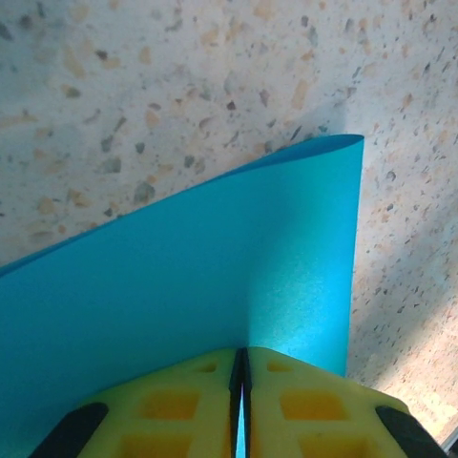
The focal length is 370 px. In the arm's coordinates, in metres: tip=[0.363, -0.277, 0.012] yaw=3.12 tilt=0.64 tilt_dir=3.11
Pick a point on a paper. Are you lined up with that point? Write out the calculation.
Paper: at (169, 276)
Going straight down, the gripper lands at: (239, 364)
Gap right in the picture ≈ -0.017 m
Gap up in the picture ≈ 0.035 m
Picture right, in the arm's axes = (cos(yaw), sin(yaw)) = (cos(3.12), sin(3.12)) = (-1.000, 0.022)
Picture up, in the arm's axes = (-sin(yaw), cos(yaw)) = (-0.022, -1.000)
Move = gap right * picture right + gap up * picture up = -0.017 * (-1.000, 0.022) + 0.035 * (-0.022, -1.000) = (0.016, -0.035) m
New position = tip + move = (0.363, -0.277) + (0.016, -0.035) = (0.379, -0.312) m
Distance to move = sqrt(0.016^2 + (-0.035)^2) = 0.038 m
Lined up (within 0.02 m)? 0.038 >= 0.02, so no
